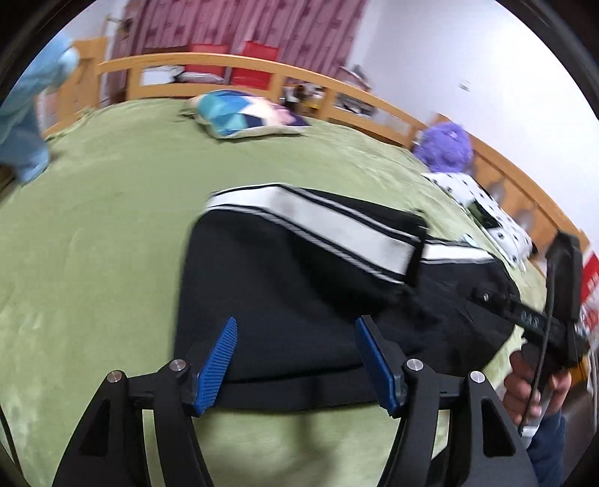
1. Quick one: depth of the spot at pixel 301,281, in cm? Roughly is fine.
About 21 cm.
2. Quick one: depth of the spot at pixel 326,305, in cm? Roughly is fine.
About 21 cm.
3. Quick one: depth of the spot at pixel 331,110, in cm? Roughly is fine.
About 100 cm.
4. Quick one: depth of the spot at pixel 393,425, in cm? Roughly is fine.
About 17 cm.
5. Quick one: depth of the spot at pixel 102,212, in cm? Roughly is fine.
About 25 cm.
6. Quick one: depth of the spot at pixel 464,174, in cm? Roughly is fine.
About 103 cm.
